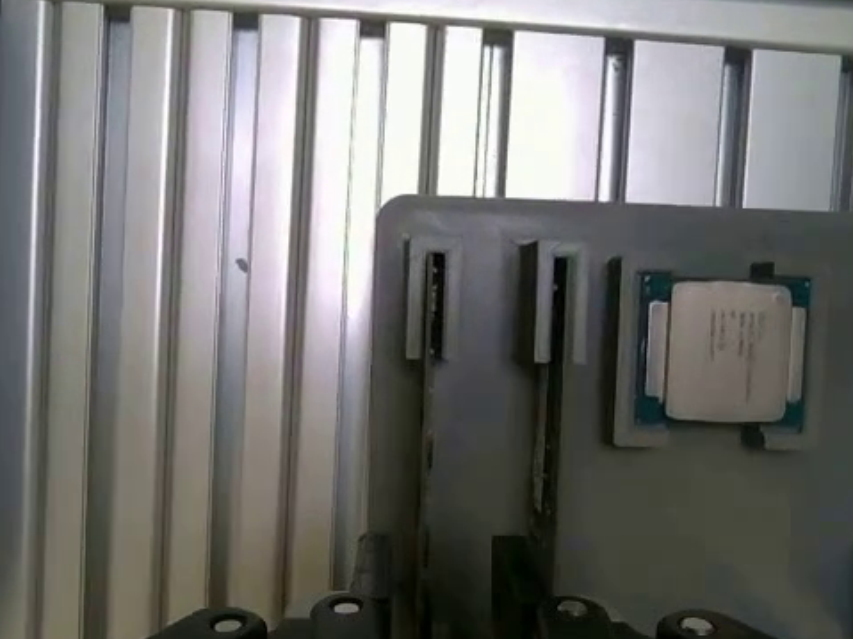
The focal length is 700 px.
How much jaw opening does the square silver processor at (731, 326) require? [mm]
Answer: approx. 40 mm
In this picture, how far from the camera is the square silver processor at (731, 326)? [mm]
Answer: approx. 210 mm
